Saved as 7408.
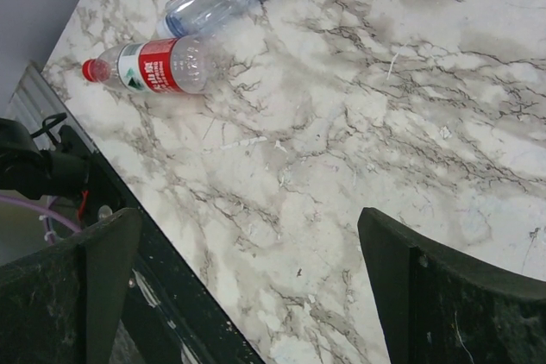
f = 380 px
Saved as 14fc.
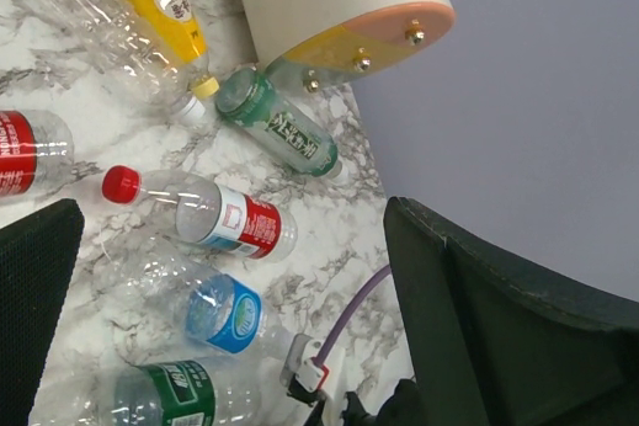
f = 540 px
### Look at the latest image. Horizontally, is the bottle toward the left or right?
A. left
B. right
A

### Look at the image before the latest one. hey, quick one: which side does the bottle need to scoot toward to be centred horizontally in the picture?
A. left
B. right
B

